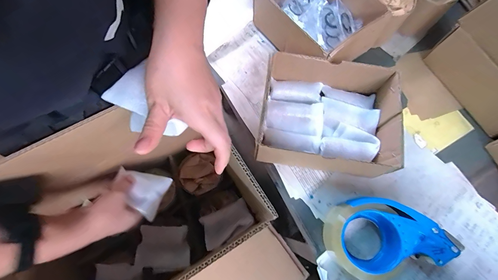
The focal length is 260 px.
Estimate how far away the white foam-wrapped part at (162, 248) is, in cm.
48.1
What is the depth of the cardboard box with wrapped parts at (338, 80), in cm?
41.2
